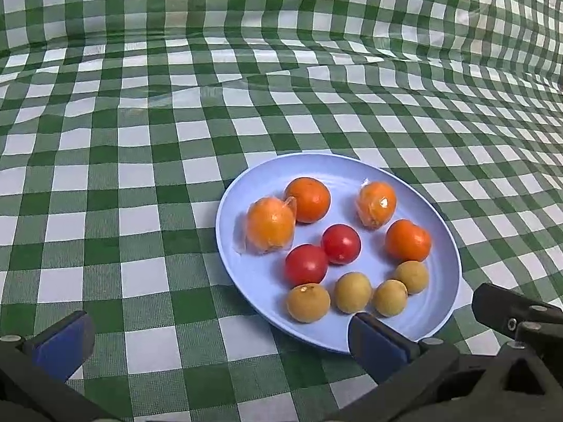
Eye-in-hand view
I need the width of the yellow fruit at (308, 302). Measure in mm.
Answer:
29
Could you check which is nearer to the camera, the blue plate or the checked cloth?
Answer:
blue plate
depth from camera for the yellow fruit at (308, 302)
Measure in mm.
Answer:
246
